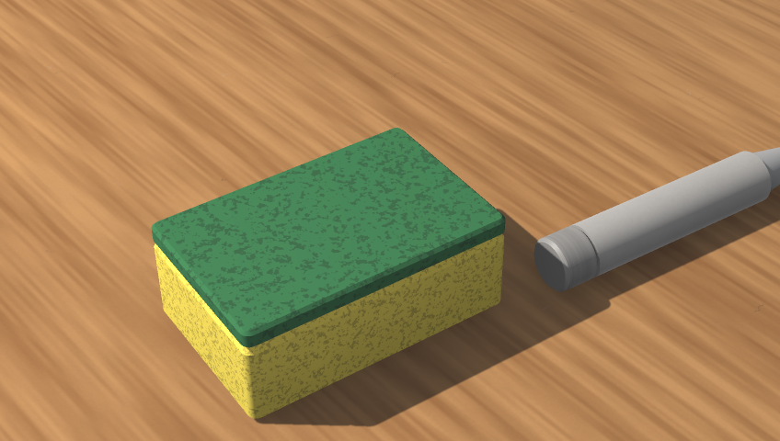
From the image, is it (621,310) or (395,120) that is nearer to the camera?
(621,310)

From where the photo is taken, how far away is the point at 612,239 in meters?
0.413

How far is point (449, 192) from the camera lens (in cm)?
40.1

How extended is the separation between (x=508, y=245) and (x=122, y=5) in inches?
8.19

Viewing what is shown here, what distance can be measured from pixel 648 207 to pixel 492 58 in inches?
4.72

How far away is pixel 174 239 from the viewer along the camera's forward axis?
38.5 centimetres

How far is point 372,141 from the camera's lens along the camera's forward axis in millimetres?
420

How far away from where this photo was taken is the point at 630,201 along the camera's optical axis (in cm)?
42.5

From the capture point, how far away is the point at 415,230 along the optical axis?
388mm

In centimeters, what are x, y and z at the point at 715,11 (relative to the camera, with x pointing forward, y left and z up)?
(54.5, -12.8, 8.3)

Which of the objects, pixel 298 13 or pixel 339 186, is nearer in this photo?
pixel 339 186

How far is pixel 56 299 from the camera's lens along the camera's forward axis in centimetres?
41.6

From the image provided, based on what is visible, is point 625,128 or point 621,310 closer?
point 621,310

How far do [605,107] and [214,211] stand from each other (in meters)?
0.166

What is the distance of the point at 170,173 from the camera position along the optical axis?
46.5 centimetres

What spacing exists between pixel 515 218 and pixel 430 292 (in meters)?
0.067

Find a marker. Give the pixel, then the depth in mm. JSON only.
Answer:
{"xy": [656, 219], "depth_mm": 421}

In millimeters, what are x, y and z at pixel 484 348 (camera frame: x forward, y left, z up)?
(399, -27, -37)
